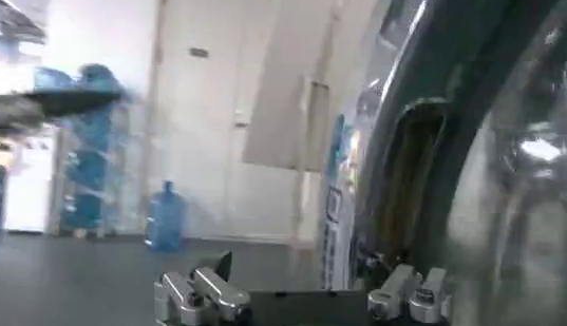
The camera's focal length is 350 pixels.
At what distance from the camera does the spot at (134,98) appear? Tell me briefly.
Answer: From the viewpoint of this photo, the spot at (134,98) is 293.8 centimetres away.
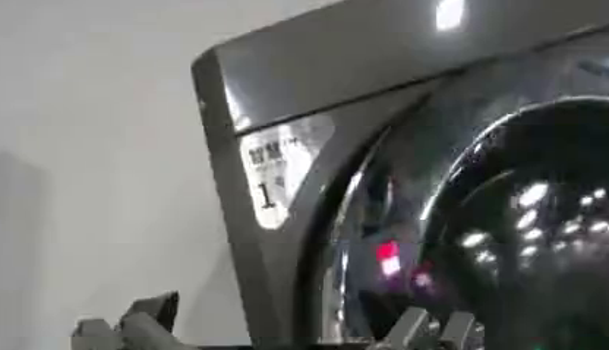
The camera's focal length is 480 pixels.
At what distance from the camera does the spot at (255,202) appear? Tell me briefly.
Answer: From the viewpoint of this photo, the spot at (255,202) is 56.8 centimetres away.
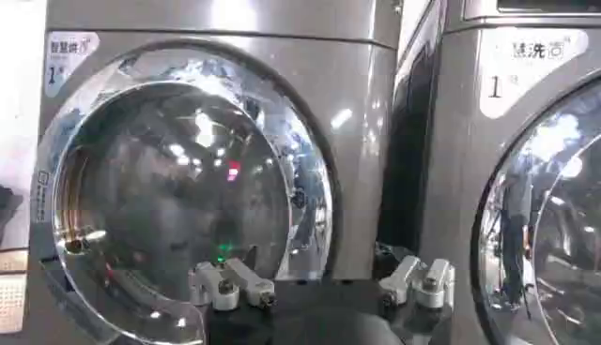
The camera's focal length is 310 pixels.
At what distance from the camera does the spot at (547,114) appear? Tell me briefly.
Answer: From the viewpoint of this photo, the spot at (547,114) is 45.4 centimetres away.
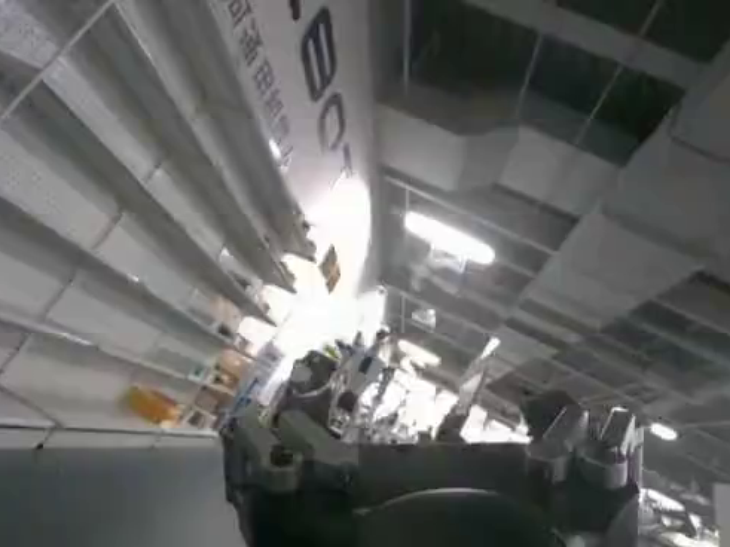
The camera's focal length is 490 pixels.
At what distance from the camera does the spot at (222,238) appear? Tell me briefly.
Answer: From the viewpoint of this photo, the spot at (222,238) is 308.6 centimetres away.
